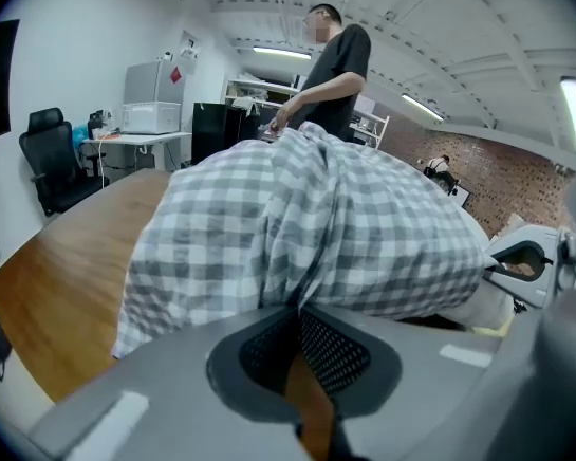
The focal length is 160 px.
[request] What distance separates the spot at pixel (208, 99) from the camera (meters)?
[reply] 2.287 meters
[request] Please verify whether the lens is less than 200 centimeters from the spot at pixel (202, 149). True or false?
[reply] True
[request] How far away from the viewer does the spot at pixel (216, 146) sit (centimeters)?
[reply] 130.6 centimeters
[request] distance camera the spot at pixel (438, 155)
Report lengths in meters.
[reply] 2.950 meters
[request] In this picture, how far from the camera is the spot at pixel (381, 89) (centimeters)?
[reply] 272.6 centimeters
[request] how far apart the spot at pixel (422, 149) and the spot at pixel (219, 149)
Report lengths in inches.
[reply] 207.5 inches
